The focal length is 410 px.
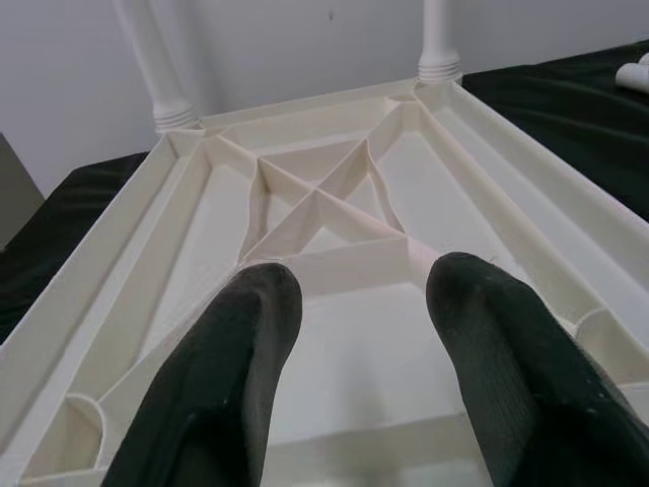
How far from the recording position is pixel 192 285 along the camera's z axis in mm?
270

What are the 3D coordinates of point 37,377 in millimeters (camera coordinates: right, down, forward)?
(-161, 73, 225)

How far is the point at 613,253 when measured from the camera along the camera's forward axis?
0.214 m

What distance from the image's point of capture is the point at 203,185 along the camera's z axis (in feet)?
1.336

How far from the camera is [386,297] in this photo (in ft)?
0.743

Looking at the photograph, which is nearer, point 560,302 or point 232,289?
point 232,289

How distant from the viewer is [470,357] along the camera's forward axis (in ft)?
0.263

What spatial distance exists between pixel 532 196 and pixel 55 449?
0.299 metres

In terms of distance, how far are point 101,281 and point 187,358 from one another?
265 millimetres

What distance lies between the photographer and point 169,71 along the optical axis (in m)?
0.449

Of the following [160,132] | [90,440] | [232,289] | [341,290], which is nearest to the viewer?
[232,289]

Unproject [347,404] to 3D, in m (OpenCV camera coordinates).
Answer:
(0.008, 0.069, 0.177)

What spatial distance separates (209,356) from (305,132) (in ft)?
1.428

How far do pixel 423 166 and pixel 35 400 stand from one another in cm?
31.5

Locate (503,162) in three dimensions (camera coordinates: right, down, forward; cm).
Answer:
(14.0, -6.6, 32.8)

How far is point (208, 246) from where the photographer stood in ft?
1.006

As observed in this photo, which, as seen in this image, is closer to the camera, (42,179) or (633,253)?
(633,253)

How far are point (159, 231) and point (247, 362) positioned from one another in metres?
0.269

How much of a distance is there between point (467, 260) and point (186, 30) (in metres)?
0.566

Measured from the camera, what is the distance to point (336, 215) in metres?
0.297

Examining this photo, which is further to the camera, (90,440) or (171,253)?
(171,253)

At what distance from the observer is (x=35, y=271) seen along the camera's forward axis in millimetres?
337

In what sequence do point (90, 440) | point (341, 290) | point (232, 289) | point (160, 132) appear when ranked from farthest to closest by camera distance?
point (160, 132) > point (341, 290) > point (90, 440) > point (232, 289)
